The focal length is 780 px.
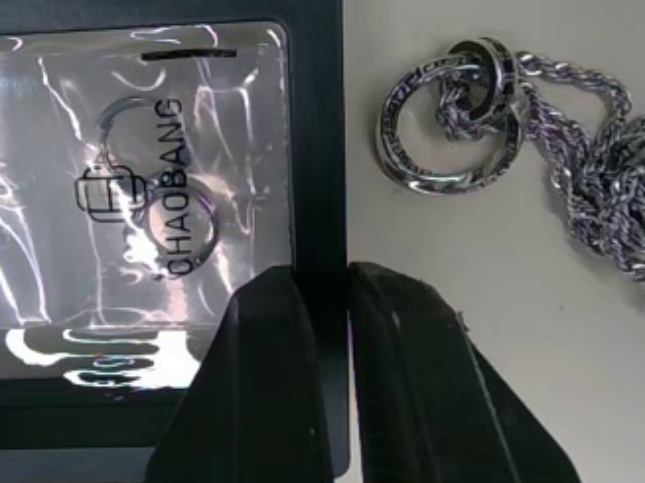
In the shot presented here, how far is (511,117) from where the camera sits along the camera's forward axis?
10.8cm

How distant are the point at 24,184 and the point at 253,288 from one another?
35mm

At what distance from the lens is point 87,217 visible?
101 millimetres

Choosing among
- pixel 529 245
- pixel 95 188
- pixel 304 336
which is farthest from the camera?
pixel 529 245

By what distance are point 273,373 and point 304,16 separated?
43 mm

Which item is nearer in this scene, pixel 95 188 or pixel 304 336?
pixel 304 336

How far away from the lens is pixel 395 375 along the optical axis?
0.074m

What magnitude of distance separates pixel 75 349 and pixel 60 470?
1.7cm

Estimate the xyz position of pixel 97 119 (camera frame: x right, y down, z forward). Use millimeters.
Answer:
(-29, -16, 97)

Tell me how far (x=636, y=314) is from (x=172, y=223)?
72 mm

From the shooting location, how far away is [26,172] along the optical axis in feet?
0.324

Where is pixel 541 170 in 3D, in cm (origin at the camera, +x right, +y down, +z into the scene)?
(3.2, -1.0, 11.6)

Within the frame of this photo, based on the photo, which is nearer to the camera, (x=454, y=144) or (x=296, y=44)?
(x=296, y=44)

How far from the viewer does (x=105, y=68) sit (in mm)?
95

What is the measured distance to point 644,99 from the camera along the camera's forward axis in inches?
4.44

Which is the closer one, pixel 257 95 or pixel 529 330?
pixel 257 95

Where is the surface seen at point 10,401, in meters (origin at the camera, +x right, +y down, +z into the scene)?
(-0.045, 0.023, 0.110)

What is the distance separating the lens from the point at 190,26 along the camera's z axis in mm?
89

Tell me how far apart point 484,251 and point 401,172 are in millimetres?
19

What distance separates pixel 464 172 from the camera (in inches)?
4.52

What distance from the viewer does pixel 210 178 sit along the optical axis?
10.1cm

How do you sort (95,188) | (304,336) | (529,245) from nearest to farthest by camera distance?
(304,336)
(95,188)
(529,245)

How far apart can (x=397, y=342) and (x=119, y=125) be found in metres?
0.046
